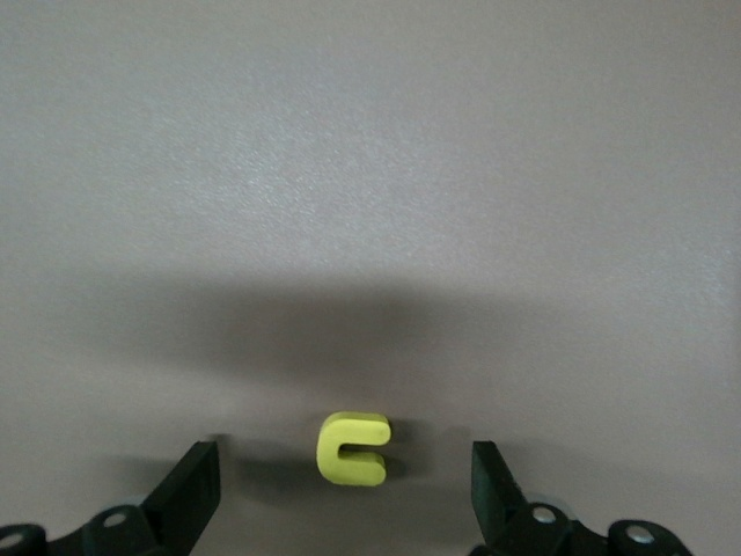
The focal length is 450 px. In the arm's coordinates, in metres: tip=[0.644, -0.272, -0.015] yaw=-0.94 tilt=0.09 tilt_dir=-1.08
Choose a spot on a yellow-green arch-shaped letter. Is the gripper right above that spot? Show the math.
Yellow-green arch-shaped letter: at (345, 428)
Spot straight below the gripper: (345, 452)
Error right in the image ≈ -0.001 m
Error up in the image ≈ 0.014 m
Image right, in the arm's axes = (cos(yaw), sin(yaw)) = (cos(-0.94), sin(-0.94)) = (0.590, -0.808)
Image up, in the arm's axes = (-sin(yaw), cos(yaw)) = (0.808, 0.590)
Move = error right × image right + error up × image up = -0.001 × (0.590, -0.808) + 0.014 × (0.808, 0.590) = (0.011, 0.009) m
Target = tip + move = (0.644, -0.272) + (0.011, 0.009) = (0.655, -0.263) m
Length of the move = √(0.011² + 0.009²) = 0.014 m
Lined up (within 0.02 m)? 0.014 < 0.02, so yes
